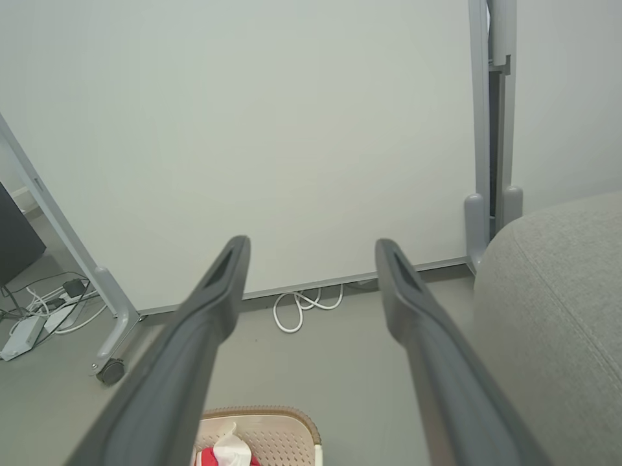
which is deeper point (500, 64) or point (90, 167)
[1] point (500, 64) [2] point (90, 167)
[2] point (90, 167)
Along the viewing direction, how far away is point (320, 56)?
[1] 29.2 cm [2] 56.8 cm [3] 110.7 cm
[2] 56.8 cm
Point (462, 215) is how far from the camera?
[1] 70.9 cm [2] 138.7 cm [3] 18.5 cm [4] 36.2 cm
[1] 70.9 cm
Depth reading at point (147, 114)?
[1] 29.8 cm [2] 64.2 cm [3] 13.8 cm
[2] 64.2 cm
